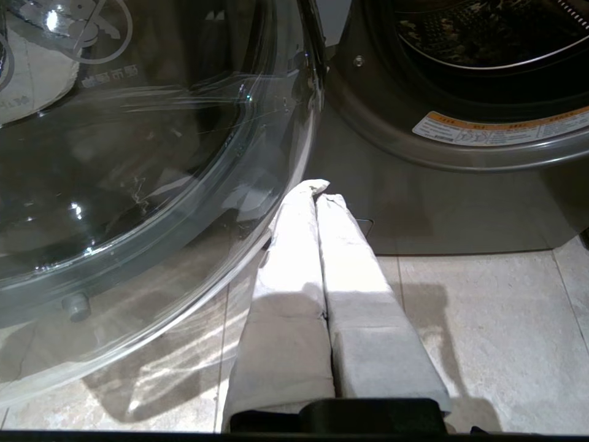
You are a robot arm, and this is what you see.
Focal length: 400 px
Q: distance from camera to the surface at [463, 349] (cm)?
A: 72.9
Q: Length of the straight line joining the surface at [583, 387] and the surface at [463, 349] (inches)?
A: 8.2
